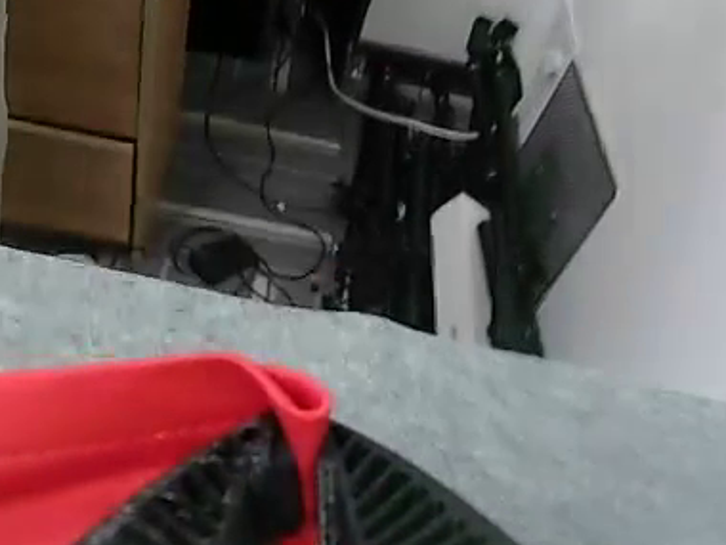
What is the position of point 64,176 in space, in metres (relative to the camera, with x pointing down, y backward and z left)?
(-0.112, -1.016, 0.351)

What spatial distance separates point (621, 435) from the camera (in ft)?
1.304

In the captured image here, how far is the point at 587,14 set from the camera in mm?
941

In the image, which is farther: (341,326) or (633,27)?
(633,27)

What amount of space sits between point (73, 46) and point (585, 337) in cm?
59.9

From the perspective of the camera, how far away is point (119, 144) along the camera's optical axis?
3.222ft

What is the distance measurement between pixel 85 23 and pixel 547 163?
524mm

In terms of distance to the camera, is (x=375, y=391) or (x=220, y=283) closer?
(x=375, y=391)

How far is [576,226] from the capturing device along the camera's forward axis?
0.918m

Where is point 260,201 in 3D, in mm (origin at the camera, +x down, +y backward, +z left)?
(-99, -1209, 143)

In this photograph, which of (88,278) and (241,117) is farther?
(241,117)

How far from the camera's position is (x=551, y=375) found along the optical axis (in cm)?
40.8

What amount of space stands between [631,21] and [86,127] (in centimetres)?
58.5

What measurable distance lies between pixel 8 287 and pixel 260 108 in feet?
3.176

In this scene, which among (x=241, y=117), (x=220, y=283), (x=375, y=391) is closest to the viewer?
(x=375, y=391)

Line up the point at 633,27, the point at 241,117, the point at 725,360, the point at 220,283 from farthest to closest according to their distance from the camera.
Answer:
the point at 241,117 > the point at 220,283 > the point at 633,27 > the point at 725,360

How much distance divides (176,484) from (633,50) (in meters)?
0.813

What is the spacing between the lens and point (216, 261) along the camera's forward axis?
111.4cm

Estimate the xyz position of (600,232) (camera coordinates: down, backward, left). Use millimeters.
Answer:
(-40, -865, -236)

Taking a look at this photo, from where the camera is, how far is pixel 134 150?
99.0 cm

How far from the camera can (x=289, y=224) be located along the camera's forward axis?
1191mm

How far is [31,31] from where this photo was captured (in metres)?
0.874

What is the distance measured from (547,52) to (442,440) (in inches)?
29.99
